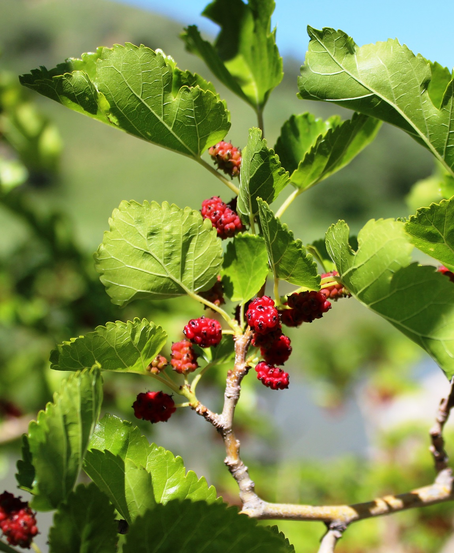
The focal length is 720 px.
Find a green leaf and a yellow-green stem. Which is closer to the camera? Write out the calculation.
Green leaf: pixel (136, 97), depth ≈ 24.7 cm
Yellow-green stem: pixel (218, 175), depth ≈ 27.2 cm
Compare the depths: 24.7 < 27.2
Closer to the camera: green leaf
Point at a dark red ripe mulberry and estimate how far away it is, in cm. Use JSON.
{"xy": [304, 308], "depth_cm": 24.2}
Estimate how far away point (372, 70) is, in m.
0.247
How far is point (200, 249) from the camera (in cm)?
25.0
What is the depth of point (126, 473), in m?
0.238
